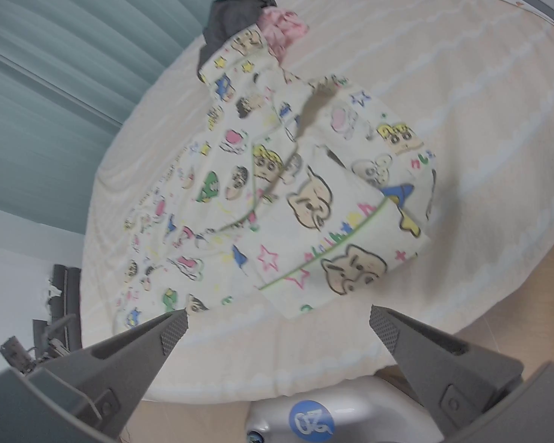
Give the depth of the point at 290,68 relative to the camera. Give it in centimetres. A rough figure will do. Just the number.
28
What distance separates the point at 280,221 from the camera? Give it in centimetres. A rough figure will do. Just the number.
18
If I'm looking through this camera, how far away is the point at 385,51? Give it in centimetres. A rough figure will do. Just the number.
20
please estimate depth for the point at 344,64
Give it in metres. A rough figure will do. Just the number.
0.23
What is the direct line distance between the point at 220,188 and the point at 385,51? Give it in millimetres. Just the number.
322
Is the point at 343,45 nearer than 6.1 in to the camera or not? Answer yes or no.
No
